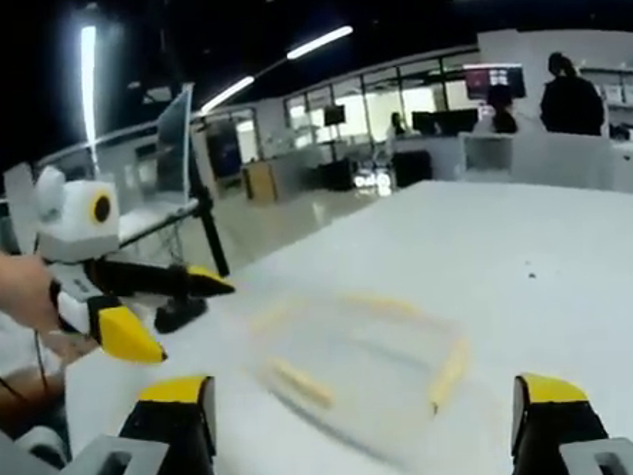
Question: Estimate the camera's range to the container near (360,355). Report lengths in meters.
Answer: 0.308 meters

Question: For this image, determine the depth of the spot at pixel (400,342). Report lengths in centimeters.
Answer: 31.1 centimeters

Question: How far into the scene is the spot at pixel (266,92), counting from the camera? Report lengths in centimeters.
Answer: 540.1 centimeters

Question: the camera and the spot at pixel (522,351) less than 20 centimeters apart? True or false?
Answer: false

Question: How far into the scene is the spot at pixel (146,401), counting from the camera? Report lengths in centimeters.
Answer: 8.3 centimeters

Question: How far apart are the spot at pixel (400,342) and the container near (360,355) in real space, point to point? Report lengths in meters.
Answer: 0.047 meters

